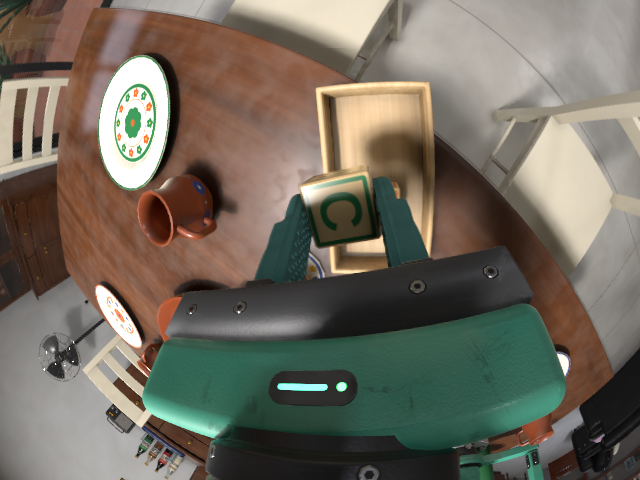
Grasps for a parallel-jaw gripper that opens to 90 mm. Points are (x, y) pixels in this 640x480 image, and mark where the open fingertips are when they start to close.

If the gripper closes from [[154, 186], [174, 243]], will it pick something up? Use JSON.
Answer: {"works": true}

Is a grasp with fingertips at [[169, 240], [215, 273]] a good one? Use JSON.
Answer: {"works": false, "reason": "finger_hits_object"}

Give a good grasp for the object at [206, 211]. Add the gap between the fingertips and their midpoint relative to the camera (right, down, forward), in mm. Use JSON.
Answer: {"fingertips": [[165, 177], [183, 244]], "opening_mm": 90, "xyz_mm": [-187, -36, 273]}

